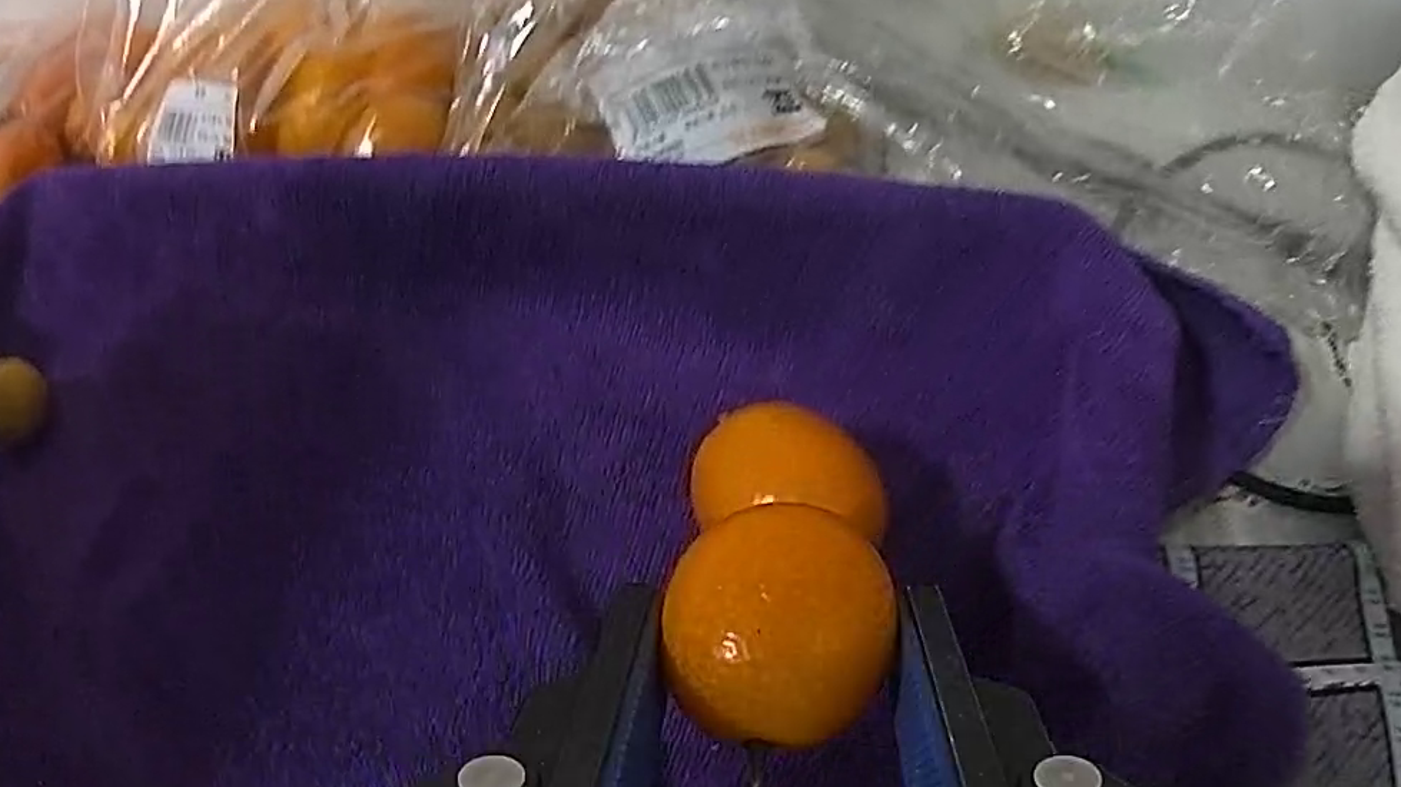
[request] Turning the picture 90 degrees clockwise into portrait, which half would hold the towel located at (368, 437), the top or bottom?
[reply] top
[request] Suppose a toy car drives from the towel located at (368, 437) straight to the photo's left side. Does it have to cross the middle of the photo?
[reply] no
